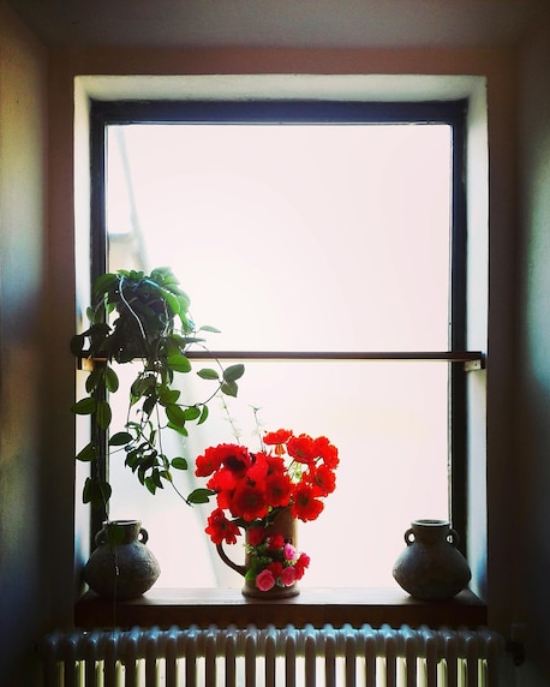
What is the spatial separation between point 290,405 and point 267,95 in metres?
0.86

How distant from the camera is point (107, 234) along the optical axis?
83.8 inches

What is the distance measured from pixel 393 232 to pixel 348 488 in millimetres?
726

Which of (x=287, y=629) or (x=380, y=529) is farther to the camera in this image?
(x=380, y=529)

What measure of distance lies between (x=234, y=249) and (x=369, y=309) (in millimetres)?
412

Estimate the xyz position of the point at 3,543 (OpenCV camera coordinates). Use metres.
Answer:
(-0.59, 0.43, 1.64)

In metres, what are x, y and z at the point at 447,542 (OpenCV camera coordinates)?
(0.44, 0.51, 1.93)

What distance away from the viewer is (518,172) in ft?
6.31

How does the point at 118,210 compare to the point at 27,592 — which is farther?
the point at 118,210

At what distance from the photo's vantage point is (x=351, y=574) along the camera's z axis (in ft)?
6.91

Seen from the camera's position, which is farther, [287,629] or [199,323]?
[199,323]

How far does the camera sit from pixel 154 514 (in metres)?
2.11

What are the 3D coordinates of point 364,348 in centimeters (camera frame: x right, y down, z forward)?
(25, 2, 213)

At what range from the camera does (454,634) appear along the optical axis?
1.78 meters

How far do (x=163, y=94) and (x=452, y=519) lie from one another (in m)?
1.41

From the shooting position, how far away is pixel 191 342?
1876 millimetres

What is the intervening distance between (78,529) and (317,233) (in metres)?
1.02

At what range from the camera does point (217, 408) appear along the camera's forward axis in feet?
6.96

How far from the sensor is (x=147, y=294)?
187 cm

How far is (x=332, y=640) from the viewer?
1.76 m

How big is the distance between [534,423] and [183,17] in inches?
49.4
